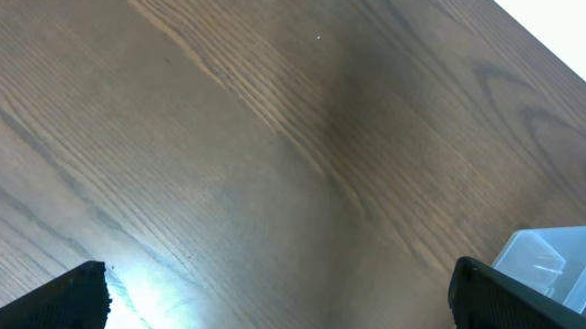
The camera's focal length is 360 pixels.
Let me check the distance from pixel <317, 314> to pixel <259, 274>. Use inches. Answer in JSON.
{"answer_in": 3.1}
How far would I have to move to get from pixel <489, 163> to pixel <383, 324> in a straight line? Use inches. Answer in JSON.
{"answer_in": 9.5}
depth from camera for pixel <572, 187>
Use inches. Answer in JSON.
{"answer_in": 19.4}
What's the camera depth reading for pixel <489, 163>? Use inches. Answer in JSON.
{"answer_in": 18.6}
